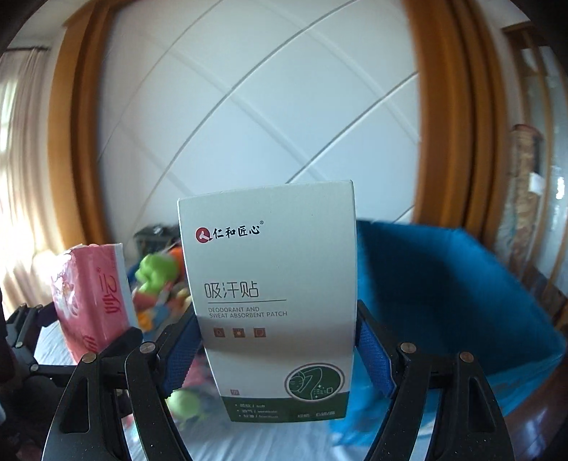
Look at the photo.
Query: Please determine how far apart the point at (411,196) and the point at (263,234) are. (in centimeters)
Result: 84.9
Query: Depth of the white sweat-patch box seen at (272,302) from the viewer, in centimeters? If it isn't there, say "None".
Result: 9.4
